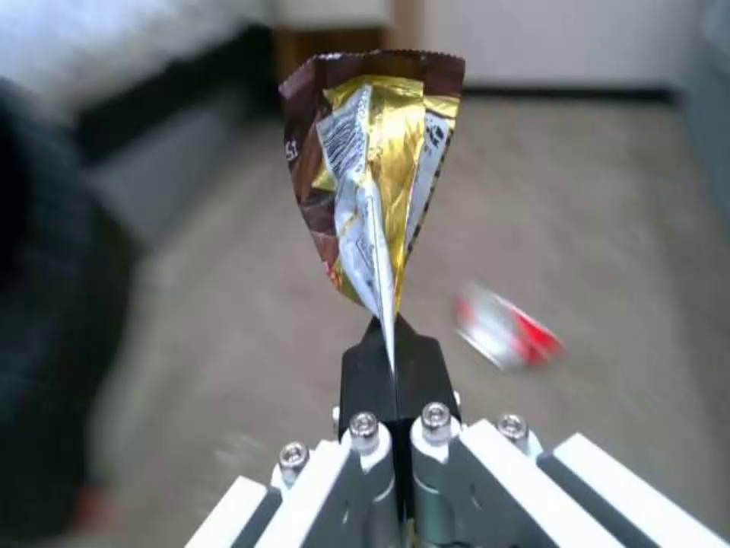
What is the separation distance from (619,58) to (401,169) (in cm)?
138.5

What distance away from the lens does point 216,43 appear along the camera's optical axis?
889 mm

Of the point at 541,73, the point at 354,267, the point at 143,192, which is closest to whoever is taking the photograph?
the point at 354,267

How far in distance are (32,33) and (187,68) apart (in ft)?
0.923

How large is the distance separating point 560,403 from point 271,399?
1.421 feet

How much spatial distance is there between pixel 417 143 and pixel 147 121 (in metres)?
0.826

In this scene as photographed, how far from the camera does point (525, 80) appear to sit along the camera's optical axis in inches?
48.93

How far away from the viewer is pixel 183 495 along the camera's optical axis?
48.5 centimetres

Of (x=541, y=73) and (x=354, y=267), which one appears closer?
(x=354, y=267)

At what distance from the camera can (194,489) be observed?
48.8 centimetres

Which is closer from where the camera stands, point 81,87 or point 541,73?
point 81,87

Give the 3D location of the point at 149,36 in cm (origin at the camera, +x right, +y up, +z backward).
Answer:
(-43.6, 35.8, -75.0)

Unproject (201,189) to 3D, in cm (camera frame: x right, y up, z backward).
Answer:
(-43.0, 16.3, -98.5)

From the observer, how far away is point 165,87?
2.601 ft

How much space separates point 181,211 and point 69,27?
1.193 feet

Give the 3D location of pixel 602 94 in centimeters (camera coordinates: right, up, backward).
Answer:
(78.3, 43.5, -120.8)

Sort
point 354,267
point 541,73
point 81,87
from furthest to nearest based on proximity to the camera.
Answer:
point 541,73 > point 81,87 > point 354,267

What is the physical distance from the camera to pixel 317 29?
1089 mm

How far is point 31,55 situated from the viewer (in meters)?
0.587

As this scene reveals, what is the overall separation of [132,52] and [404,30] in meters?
0.715

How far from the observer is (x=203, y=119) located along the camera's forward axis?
93.1 centimetres

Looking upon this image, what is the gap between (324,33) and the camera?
1097 mm
